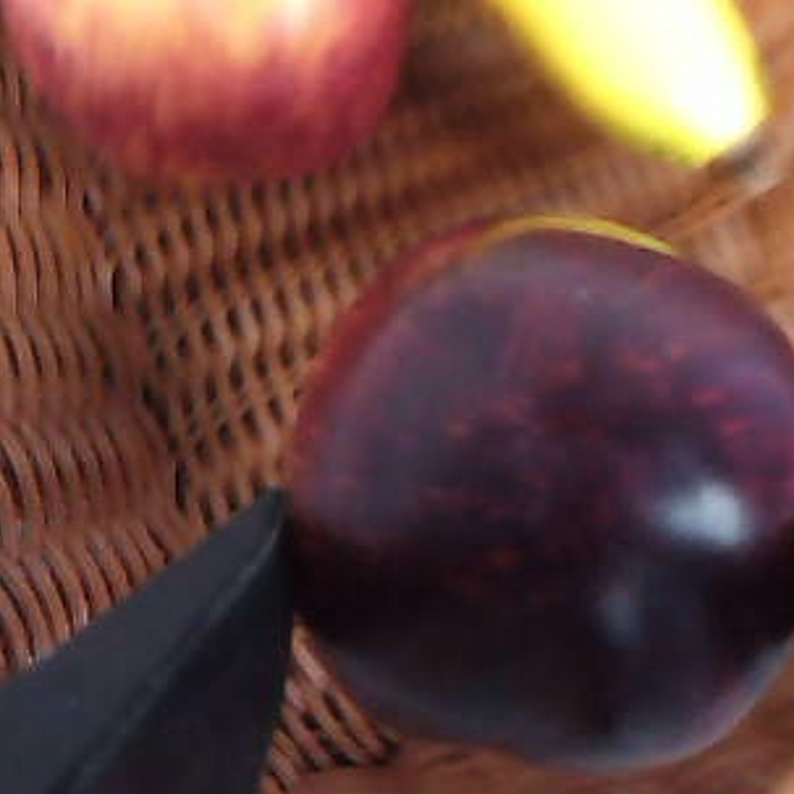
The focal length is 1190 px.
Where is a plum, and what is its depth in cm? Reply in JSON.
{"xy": [559, 465], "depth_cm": 9.8}
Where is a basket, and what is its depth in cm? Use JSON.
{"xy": [64, 349], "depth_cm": 22.1}
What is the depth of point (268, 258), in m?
0.25
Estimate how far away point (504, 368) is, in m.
0.10
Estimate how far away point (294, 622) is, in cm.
11.5
